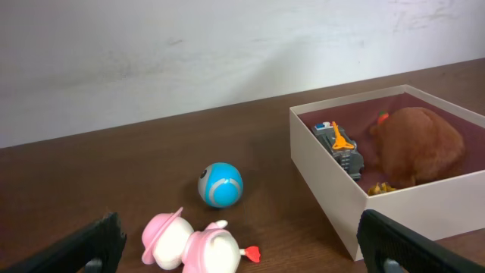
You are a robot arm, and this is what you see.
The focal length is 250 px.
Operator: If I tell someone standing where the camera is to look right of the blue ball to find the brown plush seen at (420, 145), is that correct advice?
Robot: yes
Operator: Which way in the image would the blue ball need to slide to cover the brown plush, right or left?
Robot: right
